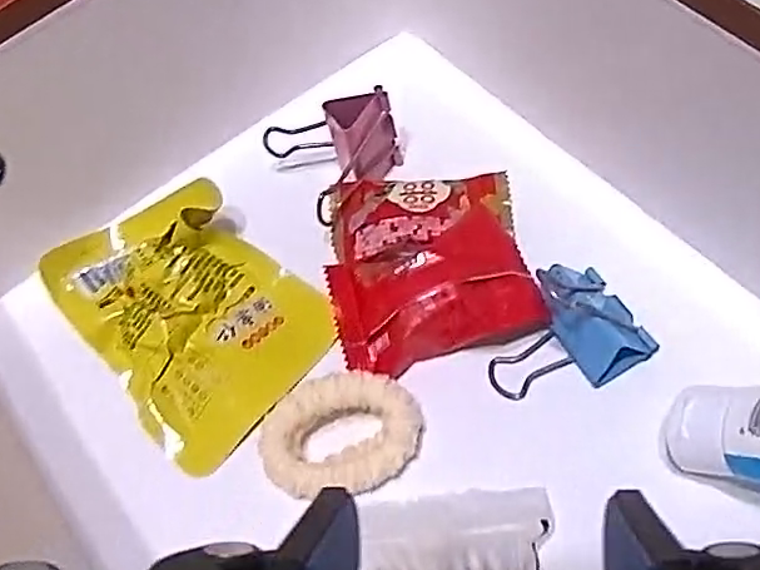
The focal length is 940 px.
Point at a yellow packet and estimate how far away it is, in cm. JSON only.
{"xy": [183, 320], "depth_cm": 32.5}
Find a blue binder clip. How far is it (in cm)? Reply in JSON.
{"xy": [596, 326], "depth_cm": 31.4}
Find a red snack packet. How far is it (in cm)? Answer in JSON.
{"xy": [433, 263], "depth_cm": 32.3}
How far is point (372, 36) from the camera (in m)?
0.404
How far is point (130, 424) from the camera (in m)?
0.318
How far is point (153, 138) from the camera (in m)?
0.356
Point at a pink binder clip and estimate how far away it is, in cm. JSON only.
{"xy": [358, 125], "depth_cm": 34.7}
